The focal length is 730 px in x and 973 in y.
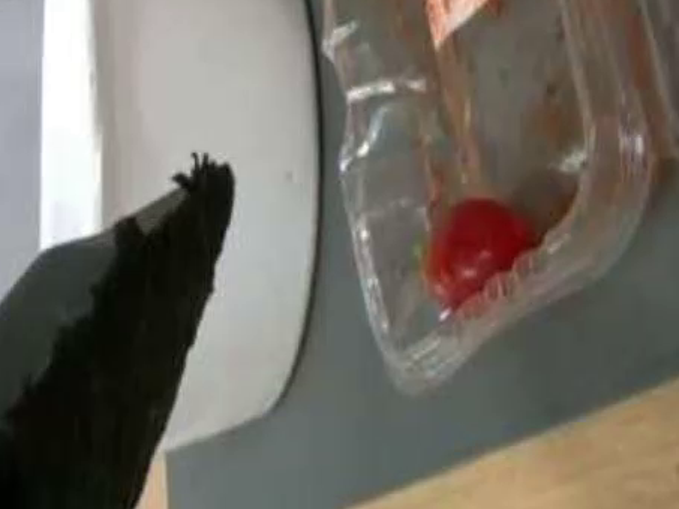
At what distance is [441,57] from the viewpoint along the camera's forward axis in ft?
0.742

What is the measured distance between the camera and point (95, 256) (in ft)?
0.336

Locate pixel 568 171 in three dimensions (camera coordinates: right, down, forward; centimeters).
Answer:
(5.8, -1.6, 17.8)

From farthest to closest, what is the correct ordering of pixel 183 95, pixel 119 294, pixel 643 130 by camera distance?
1. pixel 183 95
2. pixel 643 130
3. pixel 119 294

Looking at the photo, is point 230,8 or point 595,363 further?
point 230,8

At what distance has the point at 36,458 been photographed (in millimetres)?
83

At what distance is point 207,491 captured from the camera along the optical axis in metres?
0.476

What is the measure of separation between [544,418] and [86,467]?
0.131 metres

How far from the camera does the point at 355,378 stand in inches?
11.18

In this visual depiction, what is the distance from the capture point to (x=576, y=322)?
7.05 inches

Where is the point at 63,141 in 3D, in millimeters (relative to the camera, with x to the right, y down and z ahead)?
(-153, -50, 447)

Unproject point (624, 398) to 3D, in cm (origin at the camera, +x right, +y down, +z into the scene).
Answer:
(6.7, 2.6, 16.5)

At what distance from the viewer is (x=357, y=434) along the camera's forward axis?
28.6 cm

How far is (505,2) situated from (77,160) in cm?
31.6

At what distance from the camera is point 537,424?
0.195 m

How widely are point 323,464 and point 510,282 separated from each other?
0.165m

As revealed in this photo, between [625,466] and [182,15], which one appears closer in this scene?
[625,466]

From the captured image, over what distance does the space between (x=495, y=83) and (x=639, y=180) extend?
5.9cm

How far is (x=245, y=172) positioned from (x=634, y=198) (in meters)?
0.174

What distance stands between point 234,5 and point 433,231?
0.513 feet

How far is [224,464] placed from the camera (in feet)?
1.451

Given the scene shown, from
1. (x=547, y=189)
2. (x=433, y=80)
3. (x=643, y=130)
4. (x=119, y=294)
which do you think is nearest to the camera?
(x=119, y=294)

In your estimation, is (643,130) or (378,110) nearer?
(643,130)
